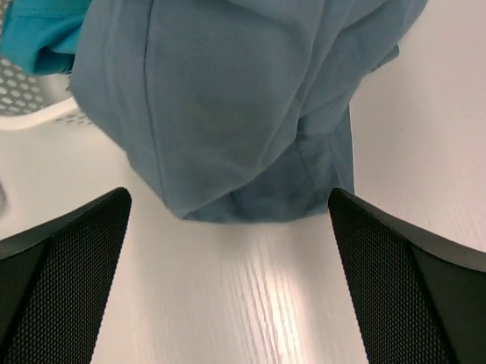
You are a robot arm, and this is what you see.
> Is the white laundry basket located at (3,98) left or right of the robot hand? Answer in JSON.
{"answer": "left"}
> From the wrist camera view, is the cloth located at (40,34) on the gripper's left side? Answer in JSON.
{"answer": true}
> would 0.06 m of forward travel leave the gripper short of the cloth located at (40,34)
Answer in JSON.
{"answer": true}
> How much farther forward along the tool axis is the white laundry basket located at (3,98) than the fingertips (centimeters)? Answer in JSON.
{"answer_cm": 13.0}
